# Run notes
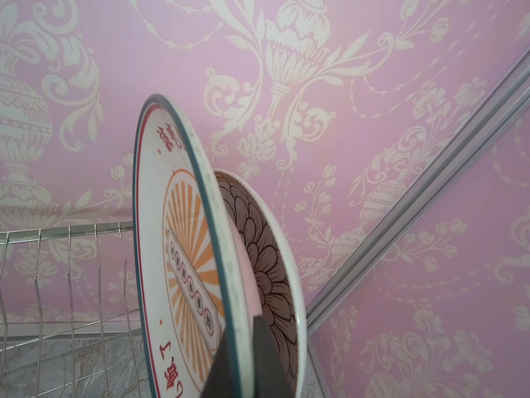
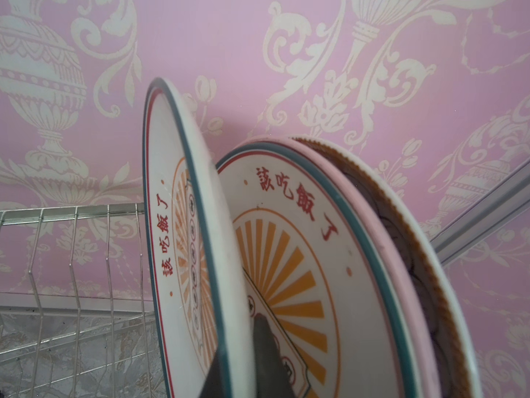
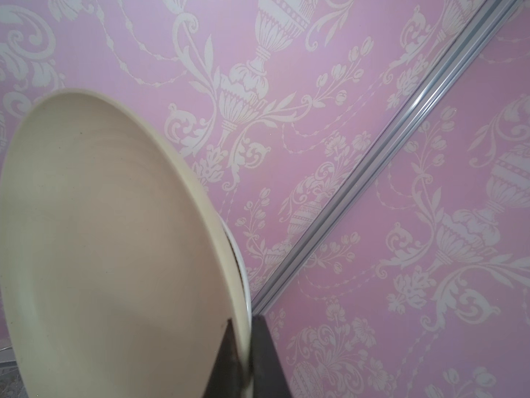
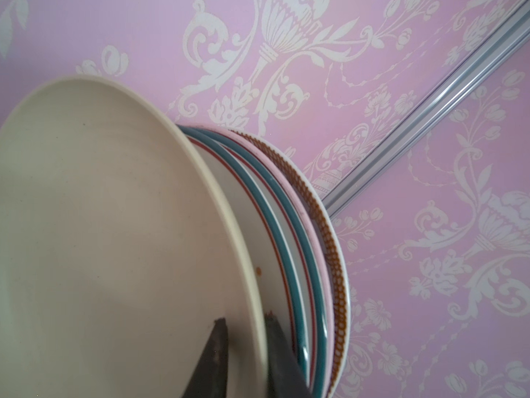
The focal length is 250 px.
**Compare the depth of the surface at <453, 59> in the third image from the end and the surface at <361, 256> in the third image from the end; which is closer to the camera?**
surface at <361, 256> in the third image from the end

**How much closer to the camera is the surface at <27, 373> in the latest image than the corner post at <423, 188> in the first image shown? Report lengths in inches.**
12.5

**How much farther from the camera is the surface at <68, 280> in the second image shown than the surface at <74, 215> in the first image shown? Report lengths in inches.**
3.2

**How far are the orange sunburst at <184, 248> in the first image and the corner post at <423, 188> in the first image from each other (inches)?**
17.7

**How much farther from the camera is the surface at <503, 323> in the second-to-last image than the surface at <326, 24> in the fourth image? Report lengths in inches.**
4.3

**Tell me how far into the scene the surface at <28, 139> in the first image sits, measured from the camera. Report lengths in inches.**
10.1

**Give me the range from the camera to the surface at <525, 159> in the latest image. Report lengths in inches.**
15.3

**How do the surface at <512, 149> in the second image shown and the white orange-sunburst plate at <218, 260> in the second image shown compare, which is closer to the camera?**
white orange-sunburst plate at <218, 260> in the second image shown

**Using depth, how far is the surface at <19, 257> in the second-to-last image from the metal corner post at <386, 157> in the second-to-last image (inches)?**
22.4

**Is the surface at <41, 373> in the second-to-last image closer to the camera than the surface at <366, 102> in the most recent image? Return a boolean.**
True

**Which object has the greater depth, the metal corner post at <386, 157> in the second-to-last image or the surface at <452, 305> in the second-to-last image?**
metal corner post at <386, 157> in the second-to-last image

